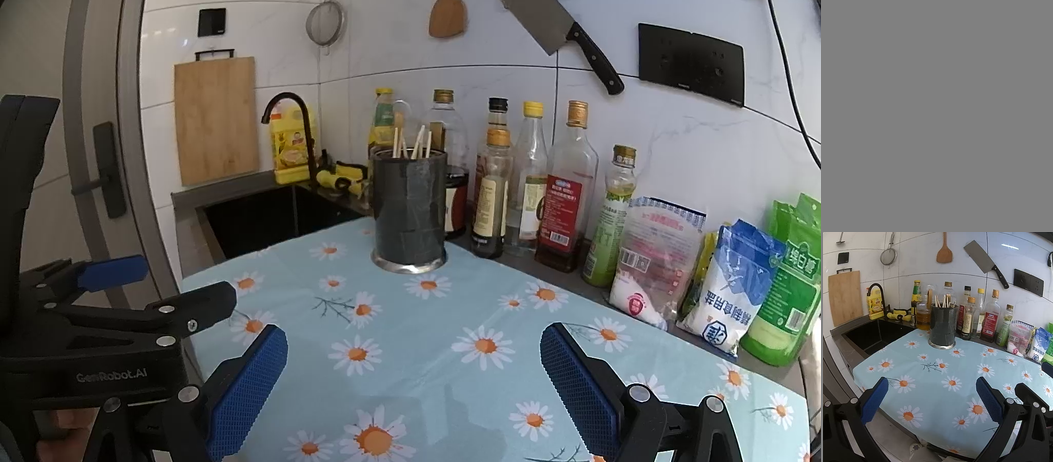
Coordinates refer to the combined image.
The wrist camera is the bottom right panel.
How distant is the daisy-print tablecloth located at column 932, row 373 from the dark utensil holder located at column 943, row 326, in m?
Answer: Approximately 0.175 m.
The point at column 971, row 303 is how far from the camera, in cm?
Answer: The depth is 43.1 cm.
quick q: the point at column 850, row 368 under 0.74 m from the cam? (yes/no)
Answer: Yes.
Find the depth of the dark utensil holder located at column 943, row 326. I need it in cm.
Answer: That's 38.9 cm.
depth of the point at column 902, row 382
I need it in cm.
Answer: Somewhere near 27.9 cm.
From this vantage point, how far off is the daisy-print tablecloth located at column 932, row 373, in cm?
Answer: 31.6 cm, roughly.
